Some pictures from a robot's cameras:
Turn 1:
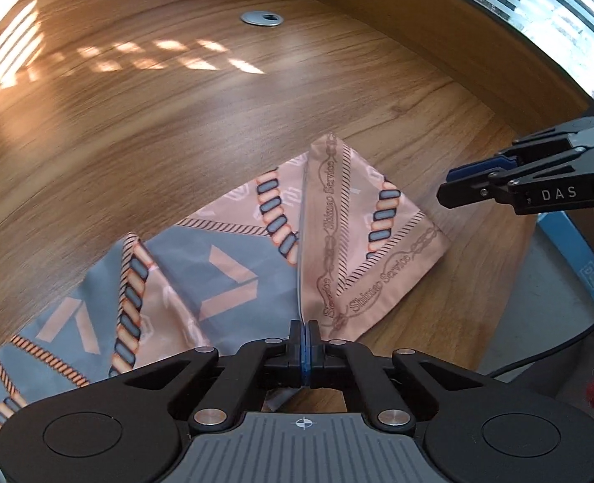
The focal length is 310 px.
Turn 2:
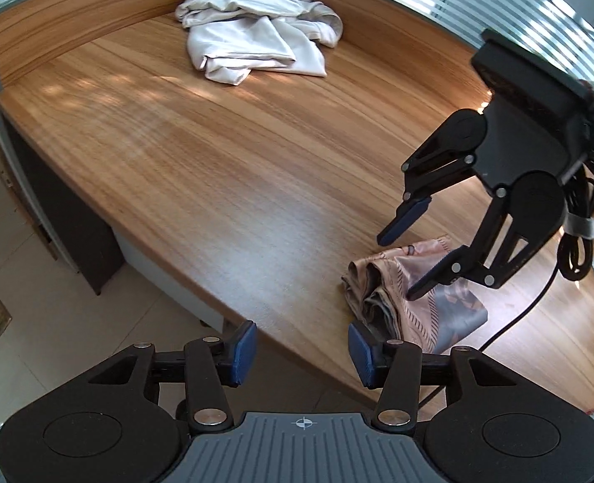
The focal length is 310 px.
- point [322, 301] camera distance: 24.3 cm
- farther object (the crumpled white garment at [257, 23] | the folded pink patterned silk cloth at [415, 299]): the crumpled white garment
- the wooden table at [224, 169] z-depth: 29.0 cm
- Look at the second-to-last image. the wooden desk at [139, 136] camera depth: 22.8 cm
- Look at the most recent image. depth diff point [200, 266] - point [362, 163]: -12.0 cm
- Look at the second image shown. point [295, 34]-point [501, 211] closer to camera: point [501, 211]
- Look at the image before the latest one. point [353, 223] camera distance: 22.3 cm
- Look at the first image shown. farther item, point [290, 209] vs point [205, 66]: point [205, 66]
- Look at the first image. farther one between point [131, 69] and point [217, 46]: point [217, 46]
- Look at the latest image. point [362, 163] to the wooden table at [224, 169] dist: 15.9 cm
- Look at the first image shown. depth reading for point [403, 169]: 26.4 cm
